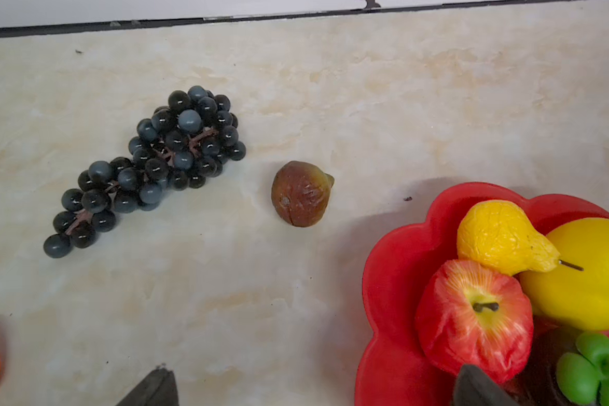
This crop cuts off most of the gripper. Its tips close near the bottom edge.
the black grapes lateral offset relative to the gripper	left: 5.0in
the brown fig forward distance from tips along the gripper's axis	7.2in
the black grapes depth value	11.0in
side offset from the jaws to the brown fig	left: 0.3in
